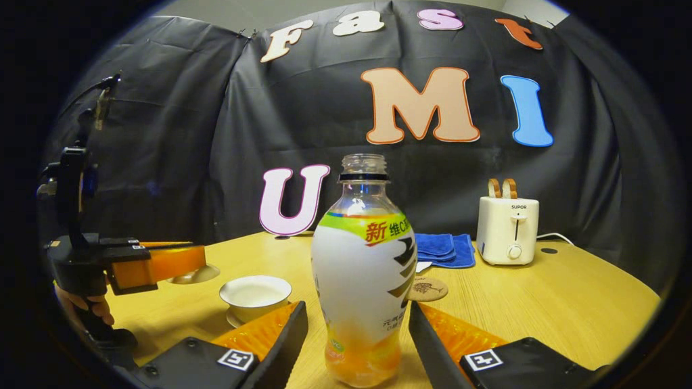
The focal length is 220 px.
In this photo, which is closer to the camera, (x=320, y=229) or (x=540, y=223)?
(x=320, y=229)

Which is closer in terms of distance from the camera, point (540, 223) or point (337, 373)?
point (337, 373)

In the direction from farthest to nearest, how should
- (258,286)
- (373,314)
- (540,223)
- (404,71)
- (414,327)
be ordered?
(404,71)
(540,223)
(258,286)
(414,327)
(373,314)

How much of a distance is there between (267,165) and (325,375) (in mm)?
786

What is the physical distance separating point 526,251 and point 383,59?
762 millimetres

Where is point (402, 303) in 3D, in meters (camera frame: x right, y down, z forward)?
(0.029, 0.064, 0.097)

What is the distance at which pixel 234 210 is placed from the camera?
0.796 meters

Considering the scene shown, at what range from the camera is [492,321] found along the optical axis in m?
0.174

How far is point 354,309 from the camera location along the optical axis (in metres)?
0.092

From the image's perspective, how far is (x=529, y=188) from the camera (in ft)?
1.484

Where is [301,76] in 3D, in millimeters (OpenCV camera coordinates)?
(-191, -551, 761)

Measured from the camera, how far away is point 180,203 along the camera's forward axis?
0.777 meters

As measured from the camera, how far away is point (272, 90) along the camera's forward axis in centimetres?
81.1

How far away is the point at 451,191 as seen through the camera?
0.569 metres

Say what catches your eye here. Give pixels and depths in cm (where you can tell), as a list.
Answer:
- round coaster [427,289]: 29.3 cm
- teacup [255,292]
- uncapped water bottle [364,281]
- lid [195,275]

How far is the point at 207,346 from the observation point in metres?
0.059

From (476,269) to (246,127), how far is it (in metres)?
0.928

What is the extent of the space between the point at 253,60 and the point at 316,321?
1150 mm
